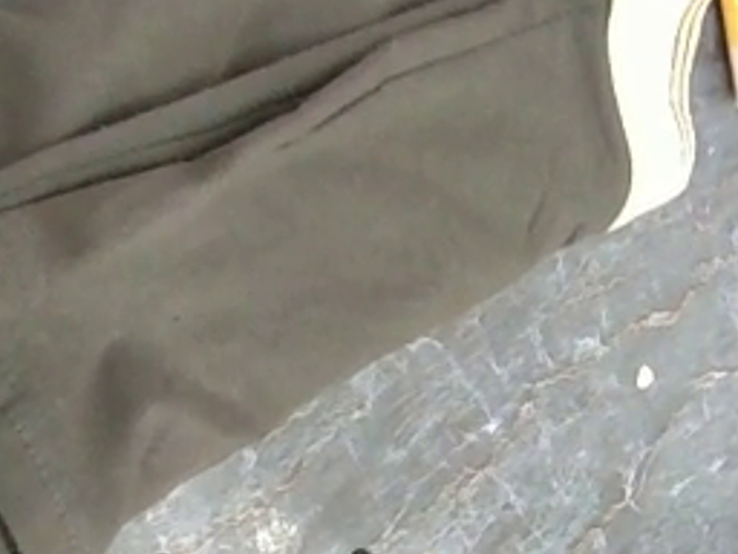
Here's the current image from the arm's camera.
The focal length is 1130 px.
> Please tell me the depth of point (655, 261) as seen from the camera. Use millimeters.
337 mm
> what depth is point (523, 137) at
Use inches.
10.4 in
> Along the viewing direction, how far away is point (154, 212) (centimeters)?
20.2 cm
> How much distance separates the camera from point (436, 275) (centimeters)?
25.5 cm
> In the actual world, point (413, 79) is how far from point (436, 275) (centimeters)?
4.2 cm
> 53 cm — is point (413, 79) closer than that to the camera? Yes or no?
yes
